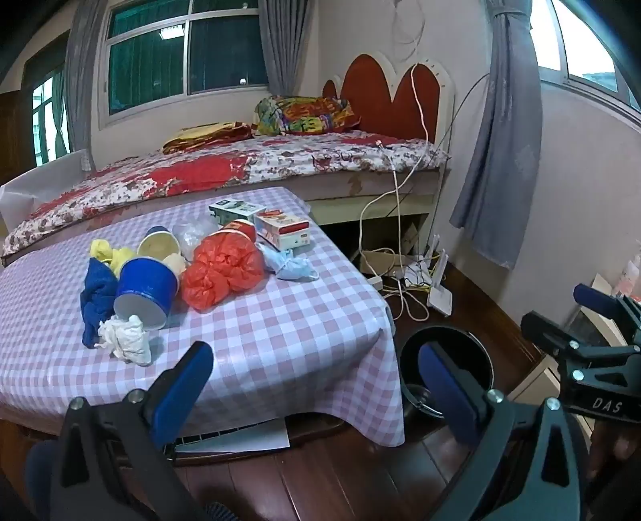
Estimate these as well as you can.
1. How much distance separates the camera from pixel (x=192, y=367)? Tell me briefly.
About 8.8 cm from the camera.
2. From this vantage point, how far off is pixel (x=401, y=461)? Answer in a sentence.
That's 45.1 cm.
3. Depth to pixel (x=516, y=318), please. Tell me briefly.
Looks like 68.9 cm.
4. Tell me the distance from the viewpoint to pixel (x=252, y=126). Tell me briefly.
Maybe 154.6 cm.
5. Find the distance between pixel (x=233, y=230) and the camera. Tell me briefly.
Maybe 30.6 cm.
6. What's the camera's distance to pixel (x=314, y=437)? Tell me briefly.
48.8 cm from the camera.
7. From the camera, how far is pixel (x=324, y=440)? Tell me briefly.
Roughly 51.2 cm.
